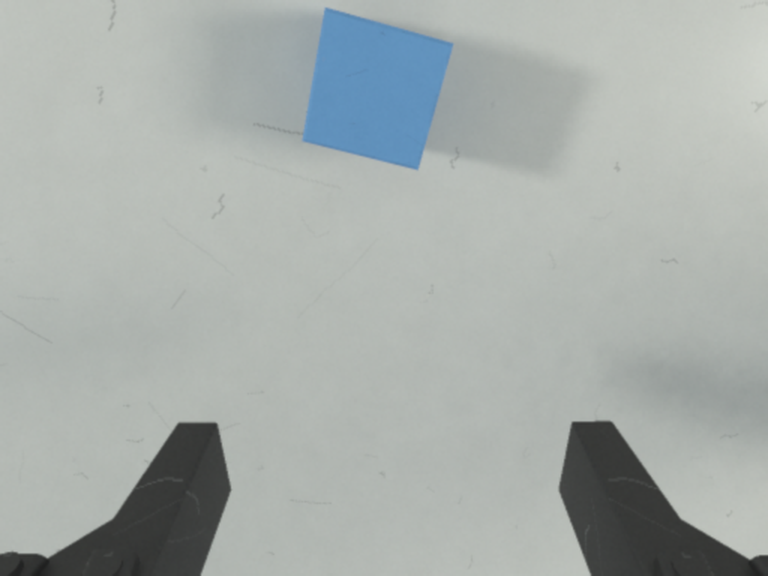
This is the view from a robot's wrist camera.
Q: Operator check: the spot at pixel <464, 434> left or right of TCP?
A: The spot at pixel <464, 434>? right.
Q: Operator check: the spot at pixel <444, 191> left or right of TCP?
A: The spot at pixel <444, 191>? right.
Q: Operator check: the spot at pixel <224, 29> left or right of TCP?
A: The spot at pixel <224, 29>? left.
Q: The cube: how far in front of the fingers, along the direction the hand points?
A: I'd say 5.6 centimeters.
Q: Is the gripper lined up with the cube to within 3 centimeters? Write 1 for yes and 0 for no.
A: 0
